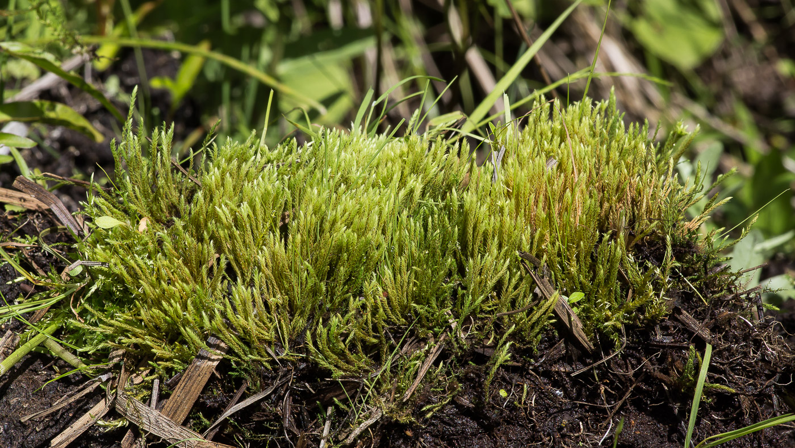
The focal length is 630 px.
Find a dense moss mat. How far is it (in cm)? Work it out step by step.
Pixel: (385, 243)
Edge pixels: (89, 272), (714, 205)
Span in the image = sqrt((714 - 89)**2 + (272 - 205)**2) = 629 px
Actual span ~ 19.4 cm
Distance = focal length * actual span / span in the image = 630 * 19.4 / 629 = 19.4 cm
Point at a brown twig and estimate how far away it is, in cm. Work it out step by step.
Pixel: (425, 366)
Edge pixels: (349, 438), (446, 334)
Span in the image = sqrt((446 - 349)**2 + (438 - 334)**2) = 142 px
Actual span ~ 4.2 cm
Distance = focal length * actual span / span in the image = 630 * 4.2 / 142 = 18.6 cm
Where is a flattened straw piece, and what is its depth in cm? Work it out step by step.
Pixel: (193, 381)
Edge pixels: (170, 418), (220, 339)
Span in the image = sqrt((220 - 170)**2 + (418 - 339)**2) = 93 px
Actual span ~ 2.7 cm
Distance = focal length * actual span / span in the image = 630 * 2.7 / 93 = 18.3 cm
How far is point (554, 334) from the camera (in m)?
0.19
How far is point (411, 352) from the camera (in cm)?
18.8
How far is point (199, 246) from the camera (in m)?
0.19
